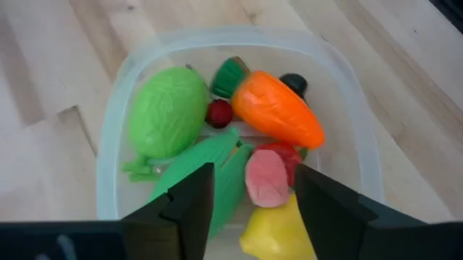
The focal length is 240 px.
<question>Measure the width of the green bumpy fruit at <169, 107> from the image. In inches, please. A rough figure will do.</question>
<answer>Edge to edge, the green bumpy fruit at <169, 107> spans 2 inches.</answer>
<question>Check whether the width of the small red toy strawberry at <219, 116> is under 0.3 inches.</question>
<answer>no</answer>
